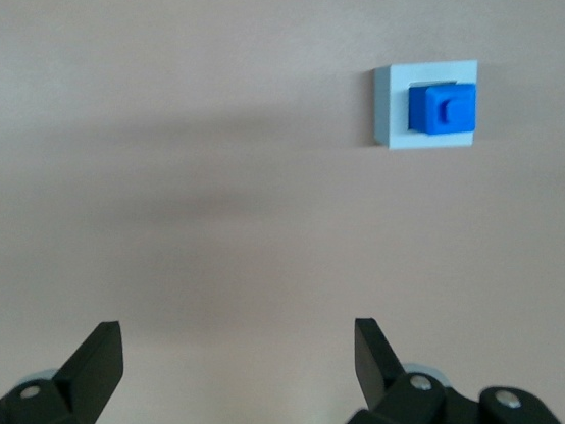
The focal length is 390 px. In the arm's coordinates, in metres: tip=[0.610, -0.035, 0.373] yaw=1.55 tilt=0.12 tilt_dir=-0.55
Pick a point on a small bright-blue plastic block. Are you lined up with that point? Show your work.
Small bright-blue plastic block: at (442, 109)
Spot straight below the gripper: (278, 155)
Error right in the image ≈ 0.164 m
Error up in the image ≈ 0.065 m
Image right, in the arm's axes = (cos(yaw), sin(yaw)) = (cos(1.55), sin(1.55)) = (0.021, 1.000)
Image up, in the arm's axes = (-sin(yaw), cos(yaw)) = (-1.000, 0.021)
Move = error right · image right + error up · image up = 0.164 · (0.021, 1.000) + 0.065 · (-1.000, 0.021) = (-0.062, 0.165) m
Goal = tip + move = (0.610, -0.035) + (-0.062, 0.165) = (0.548, 0.130) m
Length of the move = √((-0.062)² + 0.165²) = 0.176 m
Lined up (within 0.02 m)? 0.176 ≥ 0.02, so no
